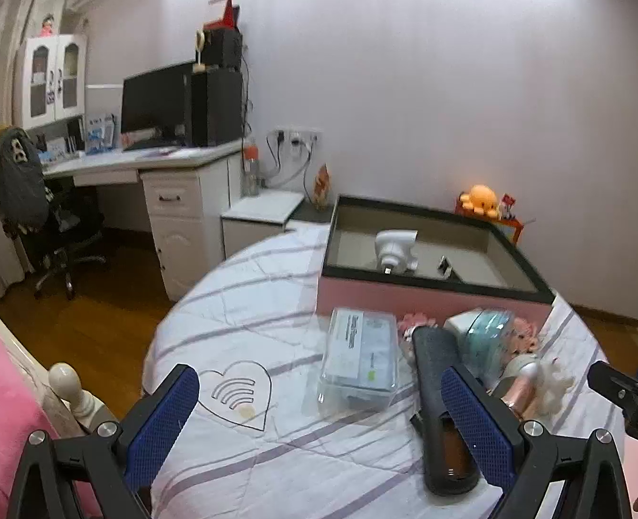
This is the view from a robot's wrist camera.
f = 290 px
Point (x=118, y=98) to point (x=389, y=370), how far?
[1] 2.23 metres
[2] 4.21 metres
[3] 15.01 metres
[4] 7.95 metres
[1]
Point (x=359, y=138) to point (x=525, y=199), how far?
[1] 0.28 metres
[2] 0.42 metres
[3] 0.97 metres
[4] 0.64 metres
[3]
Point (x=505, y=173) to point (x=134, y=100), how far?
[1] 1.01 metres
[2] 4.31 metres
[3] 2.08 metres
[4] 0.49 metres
[3]
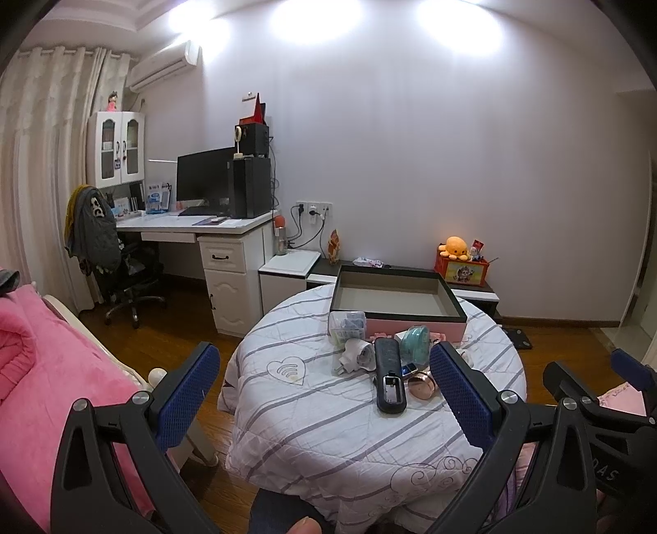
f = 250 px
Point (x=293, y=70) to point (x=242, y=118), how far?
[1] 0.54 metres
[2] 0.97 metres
[1]
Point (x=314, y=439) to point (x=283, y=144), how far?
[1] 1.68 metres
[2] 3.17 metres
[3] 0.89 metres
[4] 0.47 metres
[1]
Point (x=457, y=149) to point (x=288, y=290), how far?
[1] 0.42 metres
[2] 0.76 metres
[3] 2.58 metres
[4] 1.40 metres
[4]
